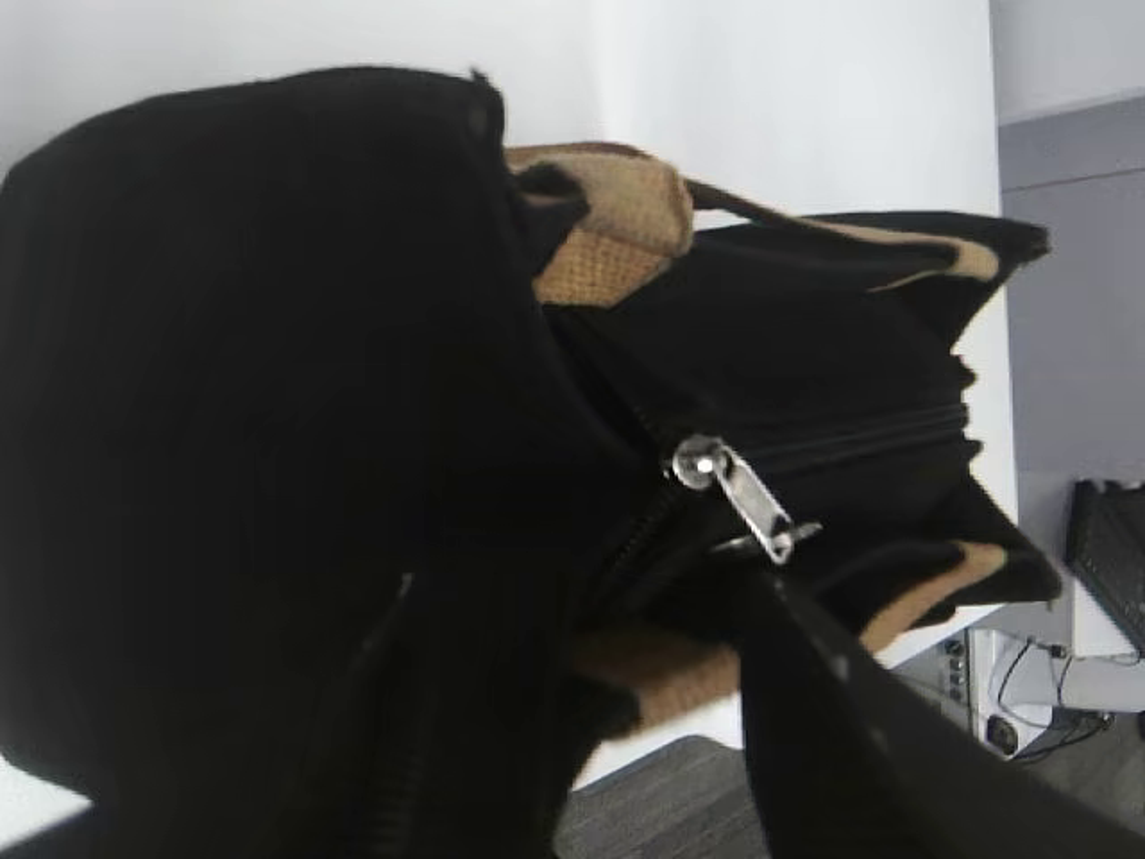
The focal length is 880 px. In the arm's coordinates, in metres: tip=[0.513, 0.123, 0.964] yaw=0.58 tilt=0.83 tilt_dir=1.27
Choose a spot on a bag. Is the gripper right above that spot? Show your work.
Bag: pixel (432, 469)
Spot straight below the gripper: (152, 567)
Gap right in the image ≈ -0.004 m
Gap up in the image ≈ 0.027 m
Image right, in the arm's axes = (cos(yaw), sin(yaw)) = (cos(0.58), sin(0.58)) = (0.836, 0.548)
Image up, in the arm's axes = (-sin(yaw), cos(yaw)) = (-0.548, 0.836)
Move = gap right × image right + gap up × image up = -0.004 × (0.836, 0.548) + 0.027 × (-0.548, 0.836) = (-0.018, 0.020) m
New position = tip + move = (0.513, 0.123) + (-0.018, 0.020) = (0.495, 0.143) m
Distance to move = √((-0.018)² + 0.020²) = 0.027 m
Lined up (within 0.02 m)? 0.027 ≥ 0.02, so no
